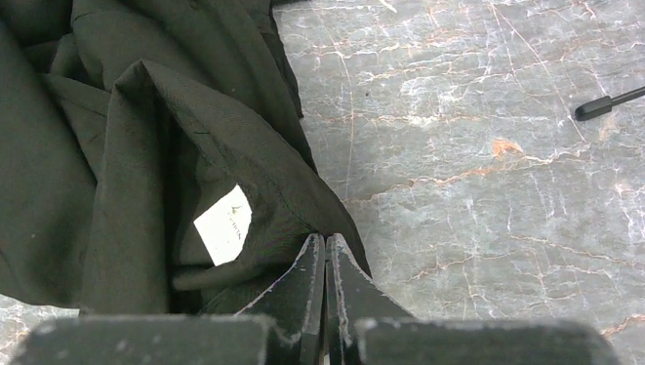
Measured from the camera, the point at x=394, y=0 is 33.1 cm away.
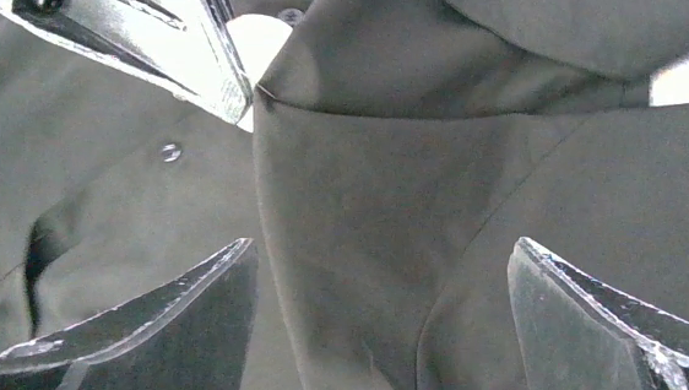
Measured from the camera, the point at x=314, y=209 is 20.7 cm away.
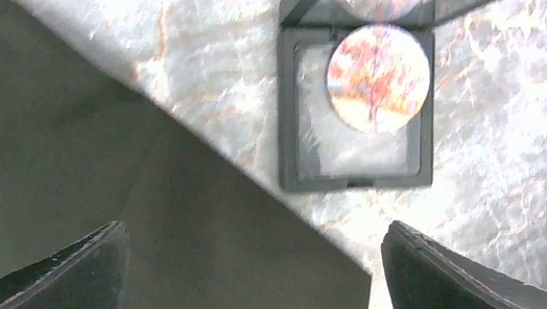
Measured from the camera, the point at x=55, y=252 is 18.2 cm away.
